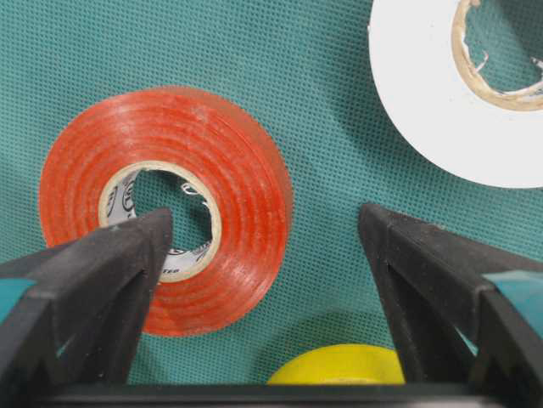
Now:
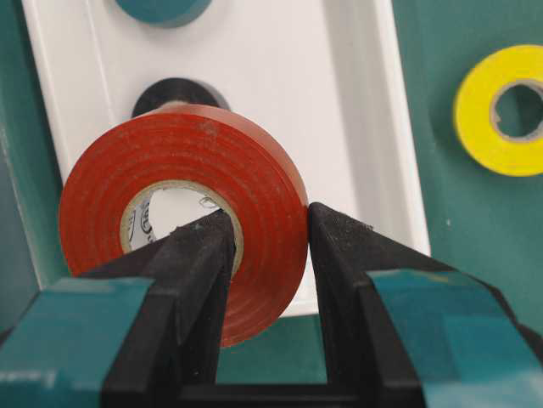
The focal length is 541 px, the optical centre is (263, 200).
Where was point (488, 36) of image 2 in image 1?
[259, 341]
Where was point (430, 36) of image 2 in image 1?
[171, 362]
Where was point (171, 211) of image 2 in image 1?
out of view
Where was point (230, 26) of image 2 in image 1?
out of view
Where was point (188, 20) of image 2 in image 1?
out of view
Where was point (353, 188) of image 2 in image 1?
out of view
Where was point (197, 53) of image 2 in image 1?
out of view
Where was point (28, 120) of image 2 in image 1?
out of view
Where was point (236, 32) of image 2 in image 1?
out of view
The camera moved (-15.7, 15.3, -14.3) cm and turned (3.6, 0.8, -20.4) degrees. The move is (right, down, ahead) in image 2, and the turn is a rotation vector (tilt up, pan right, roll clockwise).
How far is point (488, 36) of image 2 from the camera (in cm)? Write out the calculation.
In image 1: (259, 341)
Lens distortion: small
Corrected for the turn = (259, 341) rotated by (-3.6, -0.8, 20.4) degrees = (196, 366)
Shift in y = 366 - 36 = 330 px
Pixels from centre = 366 - 200 = 166 px
Depth = (focal length * move down - pixels from centre * move ahead) / shift = (541 * 15.3 - 166 * (-14.3)) / 330 = (8277.3 - (-2373.8)) / 330 = 10651.1 / 330 = 32.3 cm
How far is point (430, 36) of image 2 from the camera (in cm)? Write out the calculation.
In image 1: (171, 362)
Lens distortion: small
Corrected for the turn = (171, 362) rotated by (-3.6, -0.8, 20.4) degrees = (104, 355)
Shift in x = 104 - 430 = -326 px
Pixels from centre = 104 - 263 = -159 px
Depth = (focal length * move right - pixels from centre * move ahead) / shift = (541 * (-15.7) - (-159) * (-14.3)) / (-326) = (-8493.7 - 2273.7) / (-326) = -10767.4 / (-326) = 33.0 cm
